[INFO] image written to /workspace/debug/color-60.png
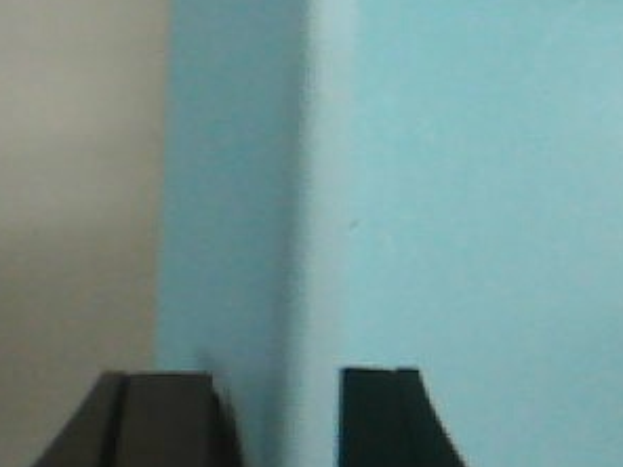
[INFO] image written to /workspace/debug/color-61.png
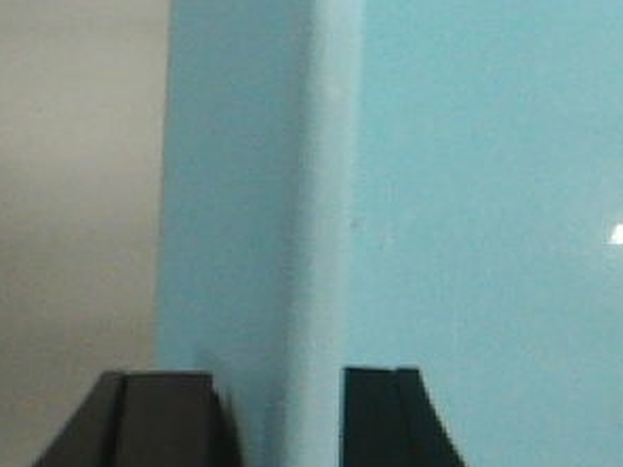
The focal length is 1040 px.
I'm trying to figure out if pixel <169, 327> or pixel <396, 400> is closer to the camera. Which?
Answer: Pixel <396, 400>
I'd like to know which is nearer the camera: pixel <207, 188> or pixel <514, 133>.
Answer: Pixel <207, 188>
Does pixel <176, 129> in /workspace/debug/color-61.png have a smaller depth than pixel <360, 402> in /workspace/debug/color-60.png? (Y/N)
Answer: N
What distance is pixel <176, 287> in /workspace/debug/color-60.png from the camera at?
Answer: 0.189m
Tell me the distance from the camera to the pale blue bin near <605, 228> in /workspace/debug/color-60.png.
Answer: 0.224m
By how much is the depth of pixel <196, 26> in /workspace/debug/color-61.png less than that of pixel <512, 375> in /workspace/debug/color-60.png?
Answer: 0.047m
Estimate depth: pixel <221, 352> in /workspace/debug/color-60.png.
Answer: 0.121m
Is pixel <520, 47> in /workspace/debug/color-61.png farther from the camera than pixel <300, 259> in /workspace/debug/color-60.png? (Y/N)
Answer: Y
